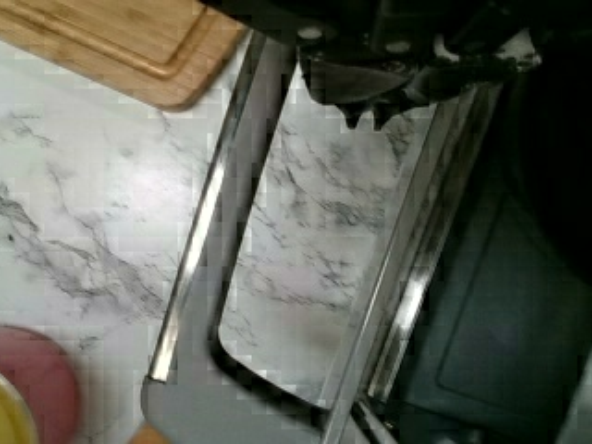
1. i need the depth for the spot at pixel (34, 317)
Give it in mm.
~357 mm
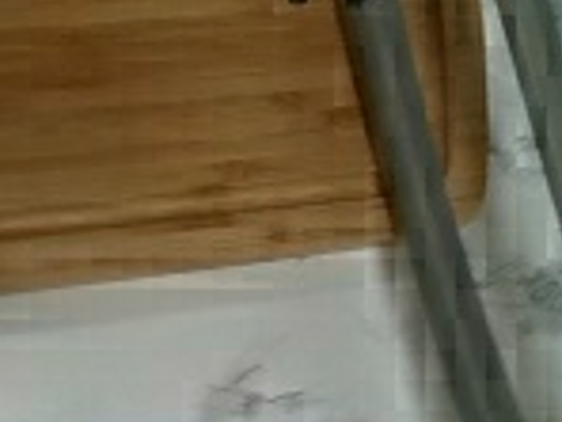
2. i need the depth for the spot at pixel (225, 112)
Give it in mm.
~391 mm
